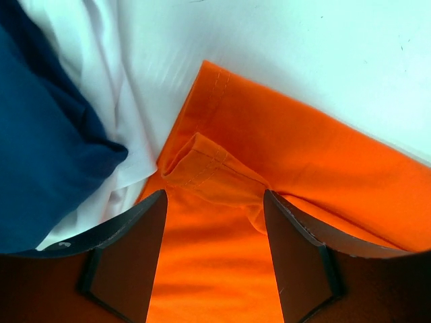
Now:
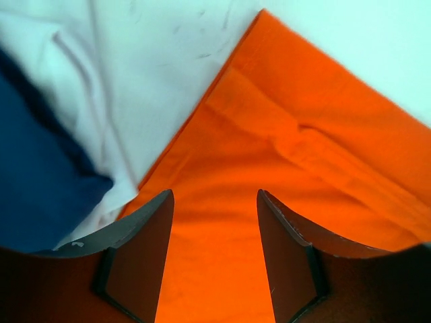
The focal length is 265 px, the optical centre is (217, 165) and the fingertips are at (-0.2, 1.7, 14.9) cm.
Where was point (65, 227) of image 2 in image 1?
[65, 206]
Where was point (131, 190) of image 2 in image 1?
[149, 164]
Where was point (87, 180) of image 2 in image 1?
[93, 148]
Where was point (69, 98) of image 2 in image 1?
[71, 39]
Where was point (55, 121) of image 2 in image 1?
[60, 68]
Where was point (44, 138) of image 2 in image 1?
[35, 90]
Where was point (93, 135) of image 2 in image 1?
[104, 90]
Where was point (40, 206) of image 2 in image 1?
[30, 178]
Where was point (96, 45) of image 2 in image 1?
out of view
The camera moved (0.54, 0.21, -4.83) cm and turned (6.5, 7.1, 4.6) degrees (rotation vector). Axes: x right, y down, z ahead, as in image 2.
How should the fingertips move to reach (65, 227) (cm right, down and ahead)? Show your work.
In image 1: (65, 206)
Lens distortion: small
Without the rotation = (65, 206) rotated by (-6.5, -7.1, -4.6) degrees = (18, 257)
Disparity in x = 18 - 65 = -47 px
Pixels from centre = 18 - 217 = -199 px
Depth = (focal length · move right - pixels from centre · move ahead) / disparity = (265 · 0.54 - (-199) · (-4.83)) / (-47) = (143.1 - 961.17) / (-47) = -818.07 / (-47) = 17.4 cm
Right of the camera = (x - centre x) · depth / focal length = (65 - 217) · 17.4 / 265 = -10.0 cm
Down from the camera = (y - centre y) · depth / focal length = (227 - 165) · 17.4 / 265 = 4.1 cm
From the fingertips = (right, down, depth) - fingertips = (-10.0, 4.1, 17.4) - (-0.2, 1.7, 14.9) = (-9.8, 2.4, 2.5) cm
Is that point where the fingertips would close? no
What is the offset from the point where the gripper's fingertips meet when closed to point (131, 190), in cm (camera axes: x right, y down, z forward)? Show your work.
In image 1: (149, 164)
Lens distortion: small
Without the rotation = (149, 164) rotated by (-6.5, -7.1, -4.6) degrees = (113, 202)
Disparity in x = 113 - 131 = -18 px
Pixels from centre = 113 - 217 = -104 px
Depth = (focal length · move right - pixels from centre · move ahead) / disparity = (265 · 0.54 - (-104) · (-4.83)) / (-18) = (143.1 - 502.32) / (-18) = -359.22 / (-18) = 20.0 cm
Right of the camera = (x - centre x) · depth / focal length = (131 - 217) · 20.0 / 265 = -6.5 cm
Down from the camera = (y - centre y) · depth / focal length = (190 - 165) · 20.0 / 265 = 1.9 cm
From the fingertips = (right, down, depth) - fingertips = (-6.5, 1.9, 20.0) - (-0.2, 1.7, 14.9) = (-6.3, 0.2, 5.1) cm
Is that point where the fingertips would close? no
